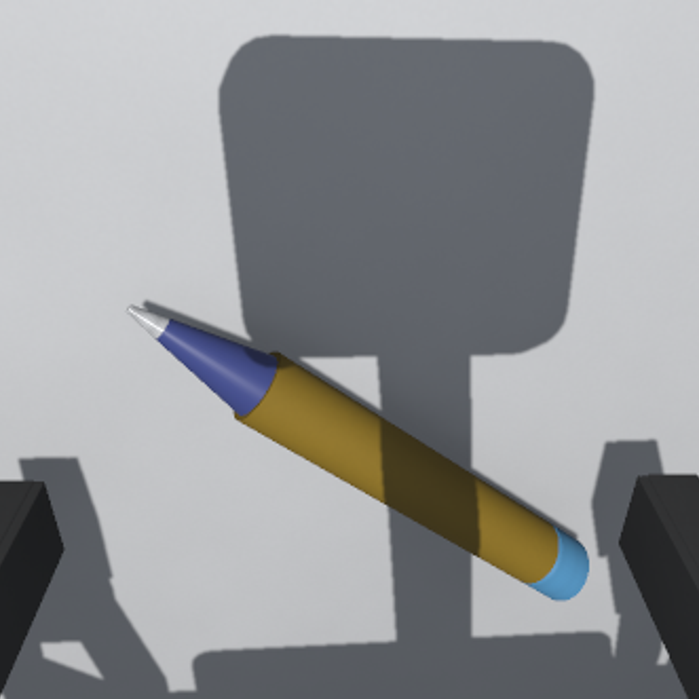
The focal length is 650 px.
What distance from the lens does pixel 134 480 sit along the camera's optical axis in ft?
0.412

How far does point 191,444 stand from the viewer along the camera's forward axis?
0.122 meters

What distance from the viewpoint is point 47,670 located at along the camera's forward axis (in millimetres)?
155

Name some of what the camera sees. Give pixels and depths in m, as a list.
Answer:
- marker [376,457]: 0.111 m

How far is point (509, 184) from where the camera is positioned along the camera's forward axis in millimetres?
97

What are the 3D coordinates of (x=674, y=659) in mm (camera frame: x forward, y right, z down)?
(102, 48, 44)

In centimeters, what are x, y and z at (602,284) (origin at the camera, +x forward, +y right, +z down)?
(10.9, 4.3, -1.1)

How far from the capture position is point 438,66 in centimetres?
8.7

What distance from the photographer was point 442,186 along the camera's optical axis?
0.097m

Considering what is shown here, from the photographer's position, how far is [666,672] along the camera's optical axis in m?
0.174

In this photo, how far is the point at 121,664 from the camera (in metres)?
0.156
